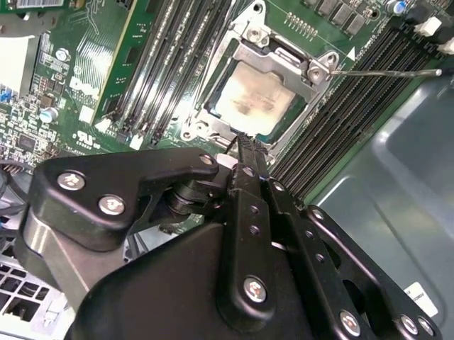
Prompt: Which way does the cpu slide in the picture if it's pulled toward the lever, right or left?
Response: Right.

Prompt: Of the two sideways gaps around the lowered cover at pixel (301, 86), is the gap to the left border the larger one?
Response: Yes.

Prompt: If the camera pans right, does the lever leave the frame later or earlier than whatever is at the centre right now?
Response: Later.

